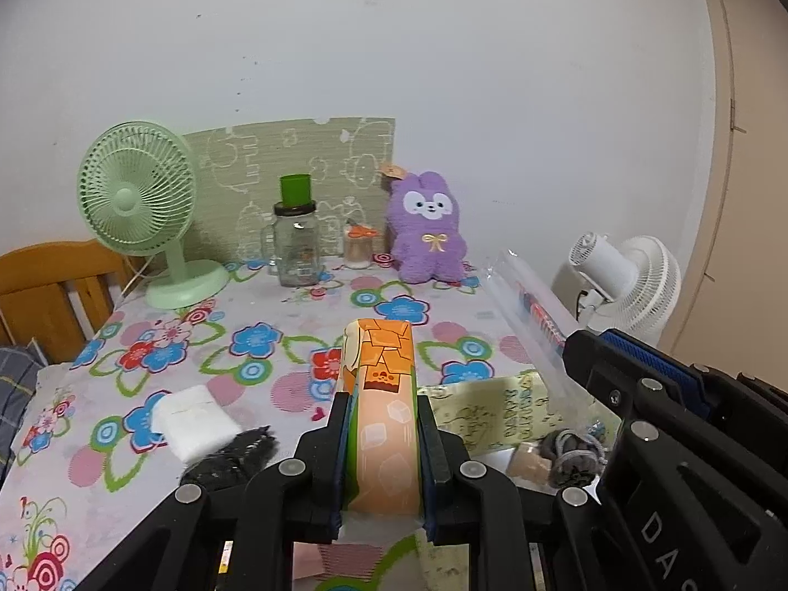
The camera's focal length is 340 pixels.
Operator: From the camera's view, the green fan is not on which side of the green lid: right or left? Return JSON.
Robot: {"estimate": "right"}
Operator: Which of the green lid or the green fan would a right-to-left scan of the image pass over first? Return JSON.
Robot: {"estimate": "the green lid"}
